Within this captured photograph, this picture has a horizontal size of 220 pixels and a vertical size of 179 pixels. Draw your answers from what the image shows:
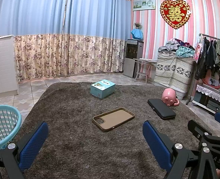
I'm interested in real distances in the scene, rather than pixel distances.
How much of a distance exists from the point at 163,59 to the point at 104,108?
6.996 ft

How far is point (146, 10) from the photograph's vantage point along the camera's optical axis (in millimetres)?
2577

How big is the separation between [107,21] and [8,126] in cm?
294.6

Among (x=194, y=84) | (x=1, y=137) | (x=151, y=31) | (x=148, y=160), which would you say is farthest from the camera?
(x=151, y=31)

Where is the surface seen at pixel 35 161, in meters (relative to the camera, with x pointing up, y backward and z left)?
(-0.161, -0.178, 0.157)

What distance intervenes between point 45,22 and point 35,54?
2.209 ft

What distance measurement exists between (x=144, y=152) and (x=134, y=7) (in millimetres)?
3722

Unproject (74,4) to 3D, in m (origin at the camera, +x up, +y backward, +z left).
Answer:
(1.859, -1.927, 0.703)

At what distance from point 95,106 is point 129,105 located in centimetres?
14.7

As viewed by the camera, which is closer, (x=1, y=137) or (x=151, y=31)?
(x=1, y=137)

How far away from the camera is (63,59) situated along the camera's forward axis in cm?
227.4

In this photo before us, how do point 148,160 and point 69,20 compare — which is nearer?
point 148,160

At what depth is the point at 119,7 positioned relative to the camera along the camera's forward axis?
262.1 cm

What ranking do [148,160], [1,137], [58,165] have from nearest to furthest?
[58,165]
[148,160]
[1,137]

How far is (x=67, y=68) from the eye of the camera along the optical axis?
94.77 inches

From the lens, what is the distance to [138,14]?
2.811 meters

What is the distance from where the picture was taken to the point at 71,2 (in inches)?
73.74

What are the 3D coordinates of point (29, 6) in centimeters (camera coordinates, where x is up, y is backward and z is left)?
(160.5, -136.7, 146.2)

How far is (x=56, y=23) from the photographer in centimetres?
189.0

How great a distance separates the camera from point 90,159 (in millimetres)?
227

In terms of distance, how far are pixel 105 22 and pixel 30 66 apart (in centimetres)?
205.5

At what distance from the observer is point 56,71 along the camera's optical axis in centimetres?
226.4

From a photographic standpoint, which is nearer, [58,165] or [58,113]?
[58,165]
